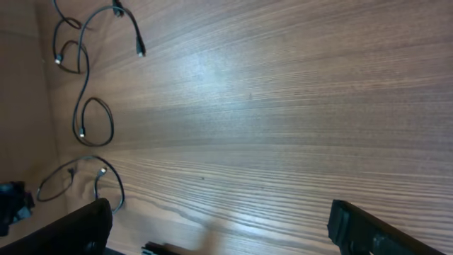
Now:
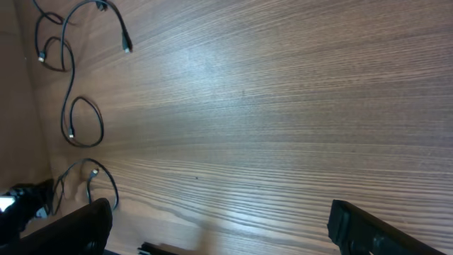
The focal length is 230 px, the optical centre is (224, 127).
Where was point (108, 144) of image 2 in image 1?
[117, 143]
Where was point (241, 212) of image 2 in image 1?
[245, 213]
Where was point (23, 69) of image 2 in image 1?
[40, 70]
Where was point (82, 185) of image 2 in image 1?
[90, 183]
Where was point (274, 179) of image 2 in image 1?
[278, 181]
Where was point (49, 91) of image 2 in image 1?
[63, 92]
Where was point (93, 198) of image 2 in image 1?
[99, 197]
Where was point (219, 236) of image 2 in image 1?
[223, 236]
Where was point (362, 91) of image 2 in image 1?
[364, 97]
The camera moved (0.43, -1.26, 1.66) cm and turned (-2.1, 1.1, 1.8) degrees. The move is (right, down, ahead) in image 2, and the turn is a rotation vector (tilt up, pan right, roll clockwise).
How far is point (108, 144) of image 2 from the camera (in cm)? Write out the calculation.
Match in image 1: (117, 143)
Lens distortion: small
With the camera's turn undone = (117, 143) rotated by (2.1, -1.1, -1.8) degrees = (112, 138)
Shift in y = 138 - 144 = -6 px, too small to triangulate
Depth by eye: about 59.3 cm
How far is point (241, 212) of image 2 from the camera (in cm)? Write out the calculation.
Match in image 1: (245, 213)
Lens distortion: small
With the camera's turn undone = (245, 213) rotated by (2.1, -1.1, -1.8) degrees = (243, 203)
Shift in y = 203 - 212 = -9 px, too small to triangulate
Depth by eye: about 43.6 cm
